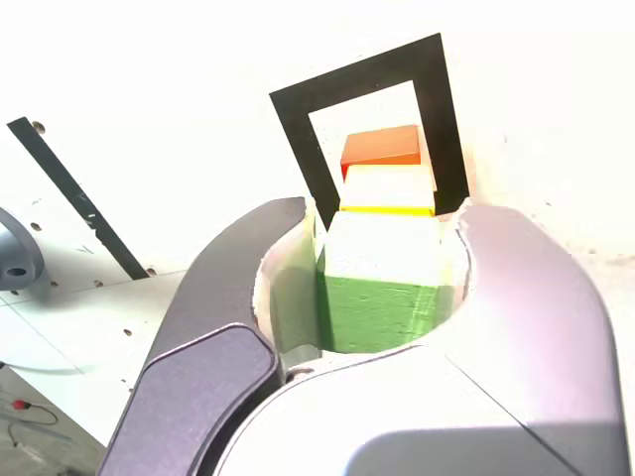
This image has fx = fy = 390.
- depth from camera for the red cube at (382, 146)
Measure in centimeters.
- The red cube at (382, 146) sits about 20.7 cm away.
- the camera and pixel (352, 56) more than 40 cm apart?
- No.
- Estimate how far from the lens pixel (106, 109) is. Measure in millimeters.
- Estimated at 251 mm.
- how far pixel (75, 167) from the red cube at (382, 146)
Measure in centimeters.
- Approximately 22.5 cm.
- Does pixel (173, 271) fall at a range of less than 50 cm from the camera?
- Yes.
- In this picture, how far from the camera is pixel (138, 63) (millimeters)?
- It's roughly 229 mm from the lens.
